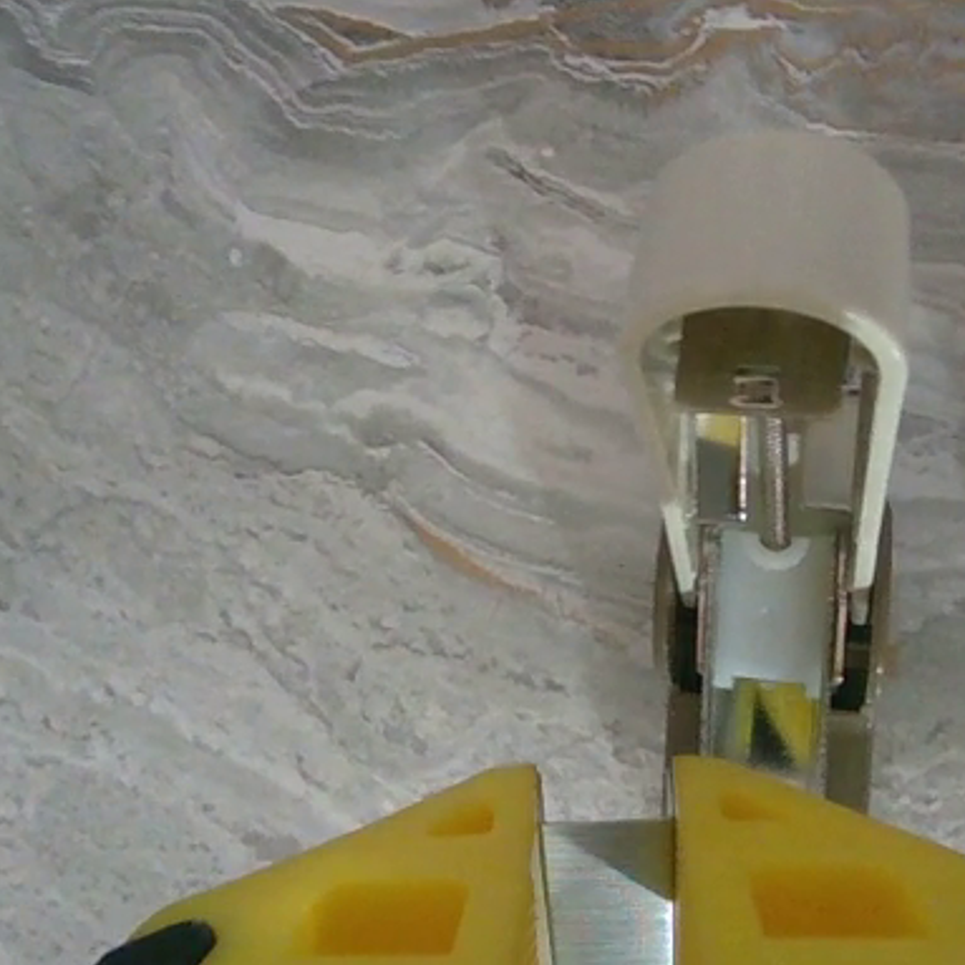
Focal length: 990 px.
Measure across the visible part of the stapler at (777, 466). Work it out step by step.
True span ≈ 2.1 cm
Opposite edges: (653, 459), (887, 474)
Apparent span = √((887 − 653)² + (474 − 459)²) = 234 px
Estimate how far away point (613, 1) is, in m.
0.141
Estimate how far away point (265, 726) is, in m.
0.156
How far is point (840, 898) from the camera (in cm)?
7.2
